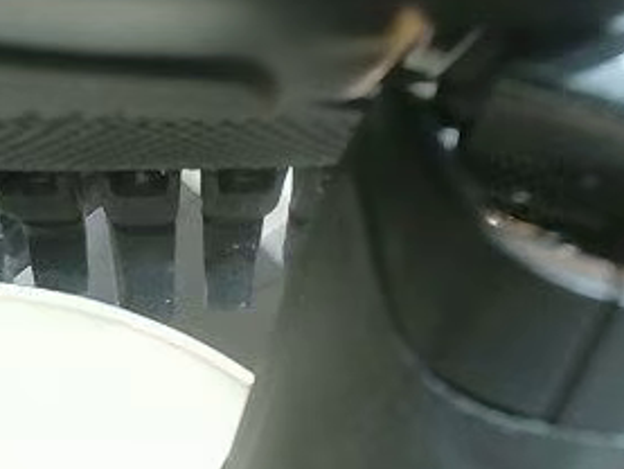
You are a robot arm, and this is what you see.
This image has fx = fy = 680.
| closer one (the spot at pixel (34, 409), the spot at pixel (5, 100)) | The spot at pixel (5, 100) |
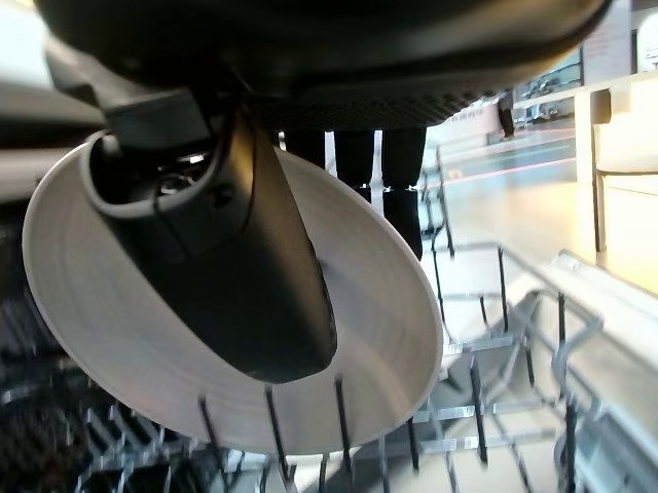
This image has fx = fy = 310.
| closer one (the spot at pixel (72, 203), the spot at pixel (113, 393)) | The spot at pixel (72, 203) |
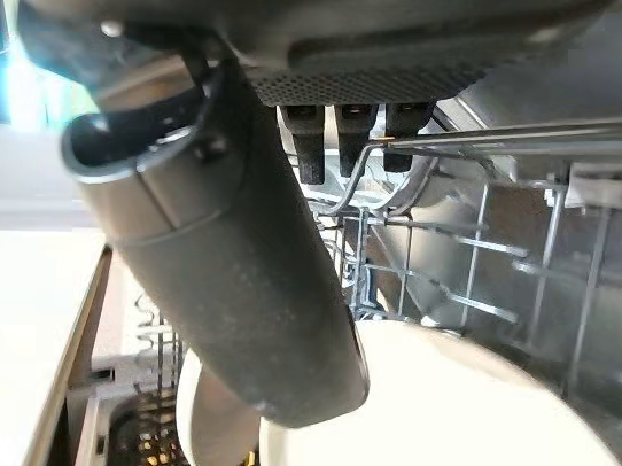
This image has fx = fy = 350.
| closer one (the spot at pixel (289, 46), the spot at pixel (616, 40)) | The spot at pixel (289, 46) |
